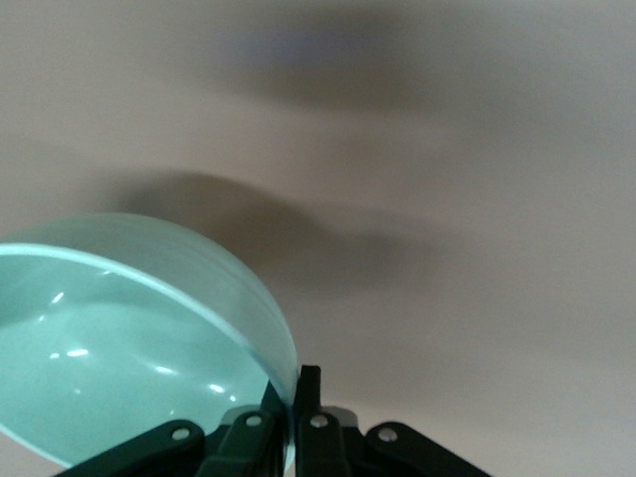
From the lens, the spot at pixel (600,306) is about 19.7 cm away.
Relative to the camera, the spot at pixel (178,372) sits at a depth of 19.4 cm.
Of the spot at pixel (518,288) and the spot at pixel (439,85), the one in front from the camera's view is the spot at pixel (439,85).
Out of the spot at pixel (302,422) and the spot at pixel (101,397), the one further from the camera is the spot at pixel (101,397).
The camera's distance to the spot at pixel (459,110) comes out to 15.9 cm.
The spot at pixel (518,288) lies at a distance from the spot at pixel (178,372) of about 16.6 cm.
